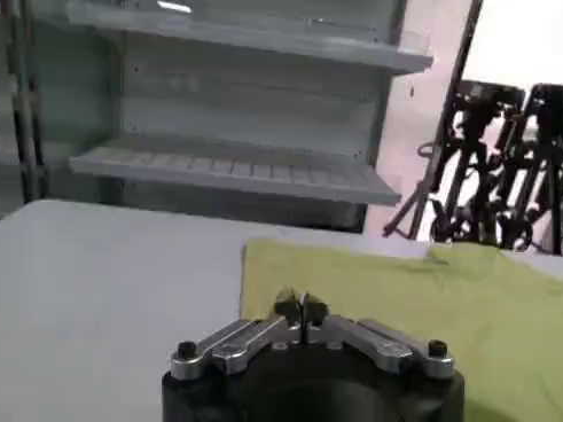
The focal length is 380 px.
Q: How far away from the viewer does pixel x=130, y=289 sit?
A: I'd say 400 millimeters.
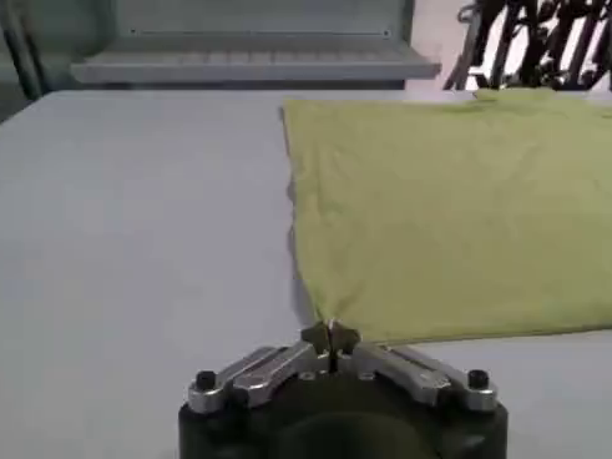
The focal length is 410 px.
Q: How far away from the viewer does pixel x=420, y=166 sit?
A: I'd say 403 millimeters.
